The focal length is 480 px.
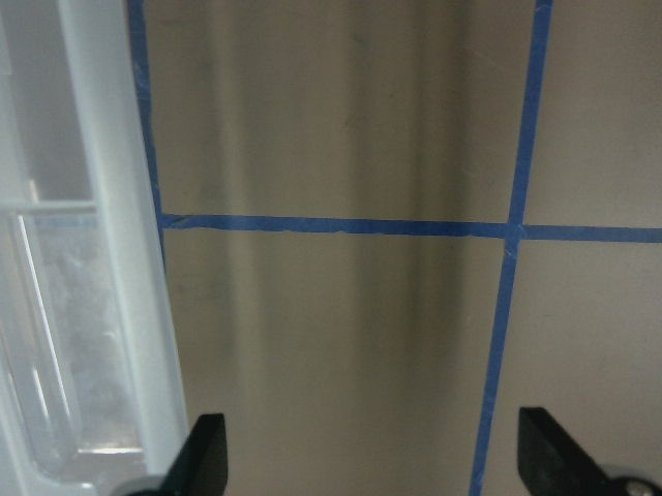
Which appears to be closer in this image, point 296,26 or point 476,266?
point 296,26

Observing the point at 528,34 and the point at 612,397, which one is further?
the point at 612,397

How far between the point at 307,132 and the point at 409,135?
6.3cm

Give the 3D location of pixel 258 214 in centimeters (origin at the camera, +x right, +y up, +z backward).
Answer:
(-4.9, 2.2, -31.5)

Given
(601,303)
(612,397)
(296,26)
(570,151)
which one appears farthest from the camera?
(612,397)

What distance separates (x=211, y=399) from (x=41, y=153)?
7.95 inches

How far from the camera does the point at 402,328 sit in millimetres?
340

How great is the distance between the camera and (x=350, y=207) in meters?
0.314

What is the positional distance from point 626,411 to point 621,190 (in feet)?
0.567

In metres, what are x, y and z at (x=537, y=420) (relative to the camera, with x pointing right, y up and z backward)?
(0.057, -0.048, -0.134)

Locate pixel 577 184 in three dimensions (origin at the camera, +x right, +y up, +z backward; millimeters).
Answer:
(159, 41, -312)

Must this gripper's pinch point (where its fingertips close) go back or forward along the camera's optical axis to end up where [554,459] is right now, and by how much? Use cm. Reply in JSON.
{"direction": "back", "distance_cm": 4.0}

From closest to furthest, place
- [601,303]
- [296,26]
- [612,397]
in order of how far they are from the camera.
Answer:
[296,26], [601,303], [612,397]

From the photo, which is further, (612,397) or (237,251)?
(612,397)

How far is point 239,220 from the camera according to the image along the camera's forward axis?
31.5 centimetres

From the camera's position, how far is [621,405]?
0.361m

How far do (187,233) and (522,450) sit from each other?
24.3 centimetres

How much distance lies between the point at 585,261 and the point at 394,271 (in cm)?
13.0

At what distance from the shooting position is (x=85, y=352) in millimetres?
340

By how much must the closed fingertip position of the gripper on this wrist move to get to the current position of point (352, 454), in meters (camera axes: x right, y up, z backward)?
(0.003, -0.101, -0.211)

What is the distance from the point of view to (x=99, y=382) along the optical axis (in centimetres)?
34.8

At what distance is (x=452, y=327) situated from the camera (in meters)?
0.340

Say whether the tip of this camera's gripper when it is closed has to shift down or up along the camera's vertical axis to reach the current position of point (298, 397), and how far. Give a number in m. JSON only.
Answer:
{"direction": "down", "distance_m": 0.053}

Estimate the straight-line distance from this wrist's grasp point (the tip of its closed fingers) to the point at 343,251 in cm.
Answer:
17.2

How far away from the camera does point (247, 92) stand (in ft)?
0.959

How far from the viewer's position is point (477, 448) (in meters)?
0.371

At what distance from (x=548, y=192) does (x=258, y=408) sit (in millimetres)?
254
